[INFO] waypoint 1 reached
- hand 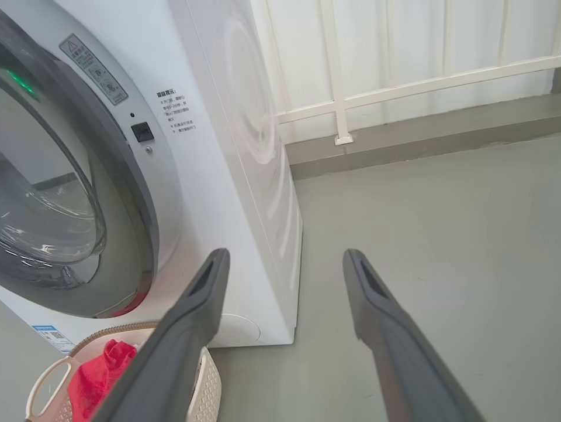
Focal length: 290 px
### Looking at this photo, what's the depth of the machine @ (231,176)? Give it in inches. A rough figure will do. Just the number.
15

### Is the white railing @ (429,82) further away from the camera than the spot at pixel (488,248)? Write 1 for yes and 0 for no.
1

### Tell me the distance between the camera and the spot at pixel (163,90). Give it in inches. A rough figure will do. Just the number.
13

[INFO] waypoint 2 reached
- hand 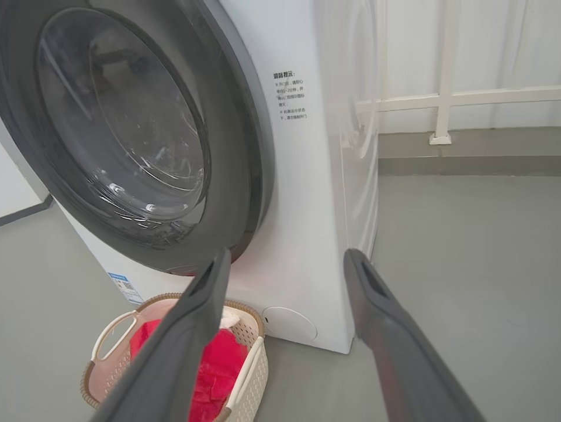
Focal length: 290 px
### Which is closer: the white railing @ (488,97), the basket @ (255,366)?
basket

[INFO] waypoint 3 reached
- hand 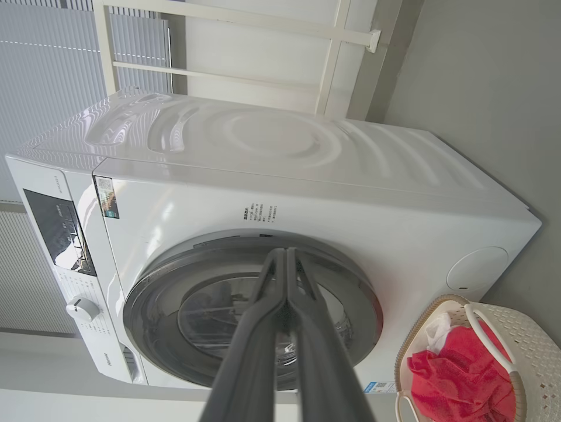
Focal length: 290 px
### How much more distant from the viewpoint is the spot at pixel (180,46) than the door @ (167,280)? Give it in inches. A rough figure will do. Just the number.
29

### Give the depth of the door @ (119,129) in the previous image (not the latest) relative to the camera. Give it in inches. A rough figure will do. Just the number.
19

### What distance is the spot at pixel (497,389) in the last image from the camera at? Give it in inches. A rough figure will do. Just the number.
17

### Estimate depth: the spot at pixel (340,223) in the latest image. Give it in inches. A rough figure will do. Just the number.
17

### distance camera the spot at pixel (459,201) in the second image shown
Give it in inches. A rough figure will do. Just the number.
36

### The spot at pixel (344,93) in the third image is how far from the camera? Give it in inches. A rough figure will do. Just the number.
51

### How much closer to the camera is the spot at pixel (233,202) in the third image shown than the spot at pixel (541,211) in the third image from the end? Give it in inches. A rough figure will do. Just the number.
13

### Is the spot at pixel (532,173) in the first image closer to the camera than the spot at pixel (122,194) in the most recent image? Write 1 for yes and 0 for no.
0

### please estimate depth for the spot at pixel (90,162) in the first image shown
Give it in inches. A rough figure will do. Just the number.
12

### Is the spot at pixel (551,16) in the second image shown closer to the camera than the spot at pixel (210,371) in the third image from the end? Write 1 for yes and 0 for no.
0

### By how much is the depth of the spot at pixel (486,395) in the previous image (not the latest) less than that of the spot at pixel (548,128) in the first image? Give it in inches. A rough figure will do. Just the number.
24

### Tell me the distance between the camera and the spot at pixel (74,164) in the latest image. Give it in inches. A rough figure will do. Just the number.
16

